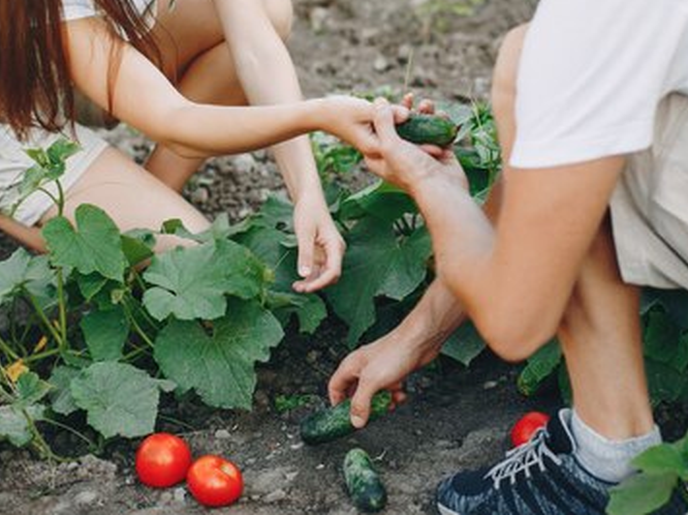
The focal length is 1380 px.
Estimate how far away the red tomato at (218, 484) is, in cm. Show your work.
Endpoints: (186, 481), (244, 481)
Actual size ≈ 11.2 cm
Size in pixels = 244 − 186 = 58 px
Depth = focal length × actual size ÷ size in pixels = 1380 × 11.2 ÷ 58 = 266.5 cm
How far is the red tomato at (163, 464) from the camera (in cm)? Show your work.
Endpoints: (134, 460), (192, 460)
Actual size ≈ 11.5 cm
Size in pixels = 192 − 134 = 58 px
Depth = focal length × actual size ÷ size in pixels = 1380 × 11.5 ÷ 58 = 273.6 cm
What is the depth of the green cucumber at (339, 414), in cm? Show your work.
Endpoints: (300, 433), (391, 403)
Actual size ≈ 19.8 cm
Size in pixels = √((391 − 300)² + (433 − 403)²) = 96 px
Depth = focal length × actual size ÷ size in pixels = 1380 × 19.8 ÷ 96 = 284.6 cm
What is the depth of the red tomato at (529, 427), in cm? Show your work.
Endpoints: (512, 447), (548, 413)
Actual size ≈ 9.9 cm
Size in pixels = √((548 − 512)² + (447 − 413)²) = 50 px
Depth = focal length × actual size ÷ size in pixels = 1380 × 9.9 ÷ 50 = 273.2 cm
